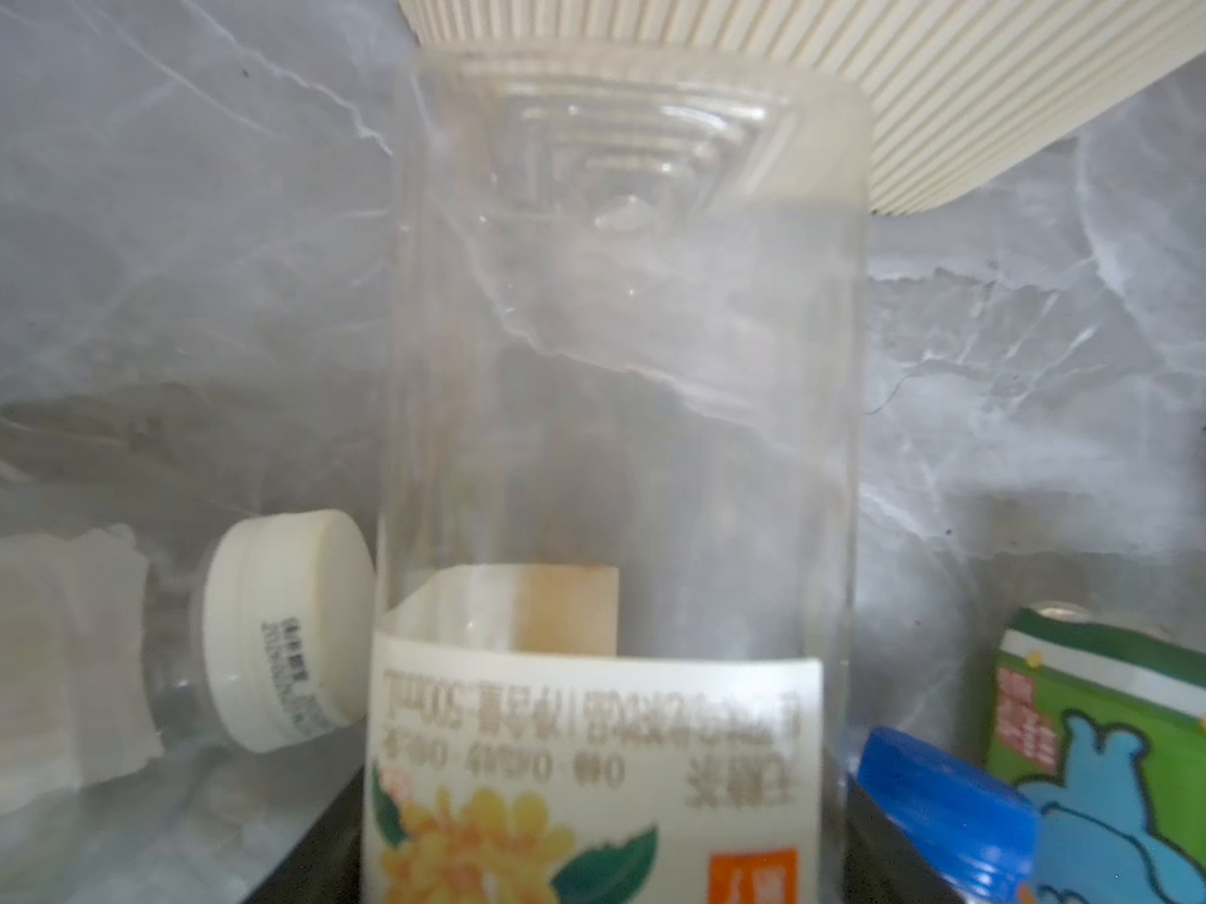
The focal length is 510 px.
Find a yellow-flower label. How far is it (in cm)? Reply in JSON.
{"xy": [578, 787], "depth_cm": 5.4}
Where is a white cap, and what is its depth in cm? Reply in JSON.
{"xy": [292, 583], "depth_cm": 8.6}
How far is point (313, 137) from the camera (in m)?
0.132
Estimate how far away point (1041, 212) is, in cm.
16.6
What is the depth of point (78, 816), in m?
0.112
